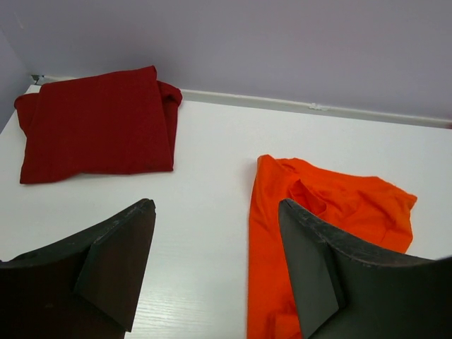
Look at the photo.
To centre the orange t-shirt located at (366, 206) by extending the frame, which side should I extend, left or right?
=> right
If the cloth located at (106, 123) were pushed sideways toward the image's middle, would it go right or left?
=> right
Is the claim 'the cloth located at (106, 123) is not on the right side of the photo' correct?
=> yes
